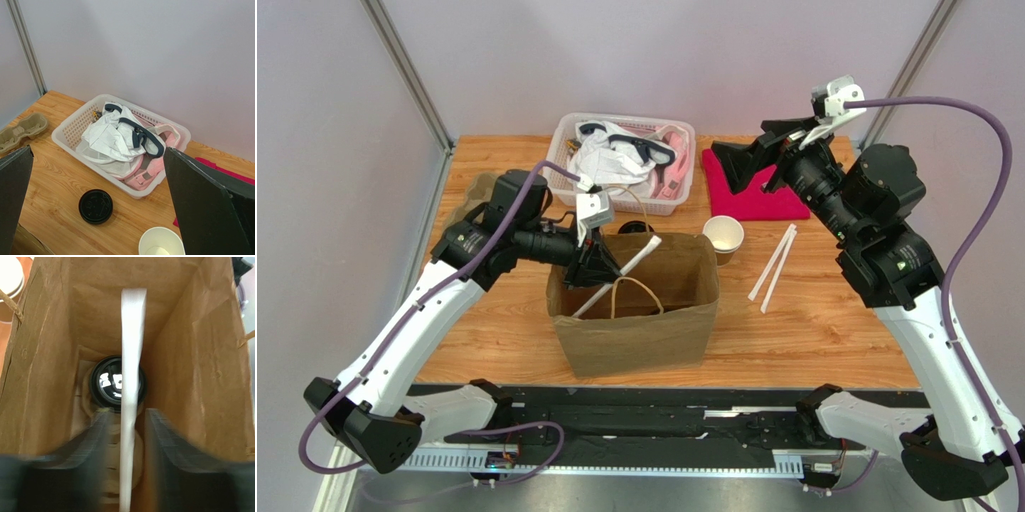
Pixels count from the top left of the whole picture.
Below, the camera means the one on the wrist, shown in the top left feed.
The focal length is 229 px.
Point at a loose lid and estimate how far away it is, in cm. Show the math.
Pixel: (96, 206)
Edge pixels: (78, 206), (113, 206)
Size in the image = 113 - 78 = 35 px
Actual size ≈ 9.2 cm
Depth = focal length · actual size / size in the image = 229 · 9.2 / 35 = 60.2 cm
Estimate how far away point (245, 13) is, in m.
0.454
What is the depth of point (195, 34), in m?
0.535
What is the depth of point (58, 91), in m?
1.037
